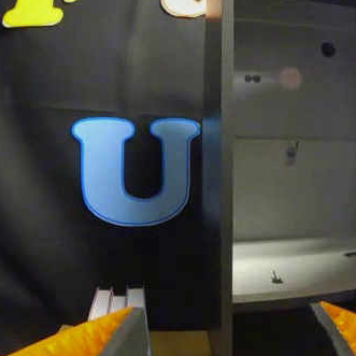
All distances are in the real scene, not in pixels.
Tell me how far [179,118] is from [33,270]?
60.9cm

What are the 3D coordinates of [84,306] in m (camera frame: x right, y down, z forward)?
(-0.268, 0.405, 0.879)

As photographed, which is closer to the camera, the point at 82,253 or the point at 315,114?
the point at 315,114

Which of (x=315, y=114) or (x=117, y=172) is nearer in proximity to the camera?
(x=315, y=114)

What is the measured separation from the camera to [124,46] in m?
0.823

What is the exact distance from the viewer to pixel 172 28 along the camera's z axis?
32.71 inches

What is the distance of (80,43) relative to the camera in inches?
31.96

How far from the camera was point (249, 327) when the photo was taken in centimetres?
66.3

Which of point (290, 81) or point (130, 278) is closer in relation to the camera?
point (290, 81)

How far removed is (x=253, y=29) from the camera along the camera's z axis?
27.00 inches

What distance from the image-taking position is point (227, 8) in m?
0.384

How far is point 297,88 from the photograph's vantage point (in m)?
0.695

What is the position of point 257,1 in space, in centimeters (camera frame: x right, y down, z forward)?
(17.3, -46.0, 67.9)

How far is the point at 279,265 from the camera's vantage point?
1.808 feet

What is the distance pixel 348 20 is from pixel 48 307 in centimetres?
117.9

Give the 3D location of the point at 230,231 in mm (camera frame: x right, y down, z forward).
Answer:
(63, 75, 413)

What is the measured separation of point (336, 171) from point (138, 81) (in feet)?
1.780

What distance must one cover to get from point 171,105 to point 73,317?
72.1 cm

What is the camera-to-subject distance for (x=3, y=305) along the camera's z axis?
866mm

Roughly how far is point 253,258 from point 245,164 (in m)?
0.226

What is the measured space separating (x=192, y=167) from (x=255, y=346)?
496 mm

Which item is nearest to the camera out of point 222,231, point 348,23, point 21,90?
point 222,231

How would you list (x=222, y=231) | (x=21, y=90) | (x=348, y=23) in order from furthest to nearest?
(x=21, y=90)
(x=348, y=23)
(x=222, y=231)
